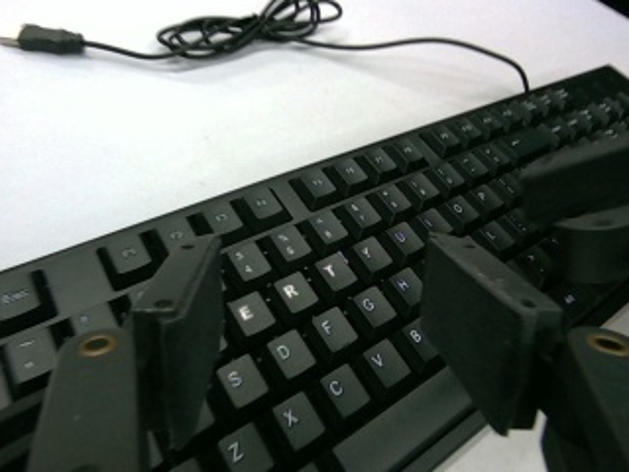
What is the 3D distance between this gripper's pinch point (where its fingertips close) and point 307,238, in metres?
0.07

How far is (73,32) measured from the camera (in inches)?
9.94

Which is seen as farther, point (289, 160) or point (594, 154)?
point (289, 160)

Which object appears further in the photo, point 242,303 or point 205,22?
point 205,22

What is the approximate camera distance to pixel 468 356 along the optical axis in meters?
0.09

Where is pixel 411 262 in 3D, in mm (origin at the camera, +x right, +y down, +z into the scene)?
(41, 11, 185)

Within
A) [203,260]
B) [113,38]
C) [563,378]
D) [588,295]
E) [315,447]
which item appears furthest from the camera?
[113,38]

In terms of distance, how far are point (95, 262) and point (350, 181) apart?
4.38 inches

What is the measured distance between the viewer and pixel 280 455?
0.13 meters

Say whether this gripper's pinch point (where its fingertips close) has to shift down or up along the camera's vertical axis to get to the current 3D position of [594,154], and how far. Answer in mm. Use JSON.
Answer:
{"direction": "up", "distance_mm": 36}

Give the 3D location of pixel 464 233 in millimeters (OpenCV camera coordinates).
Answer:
(68, -1, 200)

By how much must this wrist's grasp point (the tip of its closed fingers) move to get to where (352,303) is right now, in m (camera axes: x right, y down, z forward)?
(0.012, 0.018, 0.048)

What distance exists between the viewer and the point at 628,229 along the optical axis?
5.05 inches

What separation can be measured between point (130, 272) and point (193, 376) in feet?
0.27

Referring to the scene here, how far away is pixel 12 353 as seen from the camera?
0.404ft

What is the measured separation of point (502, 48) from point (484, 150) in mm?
177

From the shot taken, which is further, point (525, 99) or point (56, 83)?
point (525, 99)

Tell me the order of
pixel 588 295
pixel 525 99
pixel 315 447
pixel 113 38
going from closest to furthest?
1. pixel 315 447
2. pixel 588 295
3. pixel 113 38
4. pixel 525 99

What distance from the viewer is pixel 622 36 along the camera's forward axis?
0.42 metres

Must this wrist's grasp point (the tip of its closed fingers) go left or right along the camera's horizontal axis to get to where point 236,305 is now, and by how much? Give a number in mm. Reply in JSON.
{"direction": "left", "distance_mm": 30}

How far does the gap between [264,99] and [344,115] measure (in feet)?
0.16

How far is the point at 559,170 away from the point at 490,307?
10.1 centimetres

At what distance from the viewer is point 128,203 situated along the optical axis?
0.19 m

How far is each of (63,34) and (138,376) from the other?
25.0 cm

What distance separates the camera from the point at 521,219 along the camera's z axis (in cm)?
20.9

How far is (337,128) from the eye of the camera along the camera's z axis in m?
0.25

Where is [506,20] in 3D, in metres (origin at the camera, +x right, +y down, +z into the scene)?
(0.172, -0.194, 0.393)
